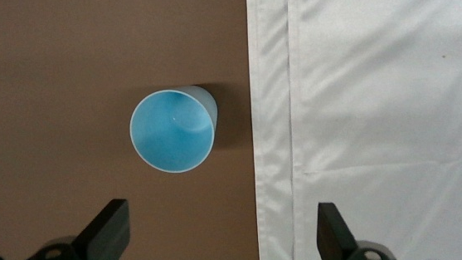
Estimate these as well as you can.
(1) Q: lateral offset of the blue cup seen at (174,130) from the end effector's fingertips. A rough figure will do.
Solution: Should be 0.07 m to the left.
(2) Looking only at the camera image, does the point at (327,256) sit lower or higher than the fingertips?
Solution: The point at (327,256) is lower in the camera image.
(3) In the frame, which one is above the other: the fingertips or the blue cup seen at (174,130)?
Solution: The blue cup seen at (174,130) appears above the fingertips in the frame.
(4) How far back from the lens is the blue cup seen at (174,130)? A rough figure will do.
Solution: About 0.36 m from the camera.
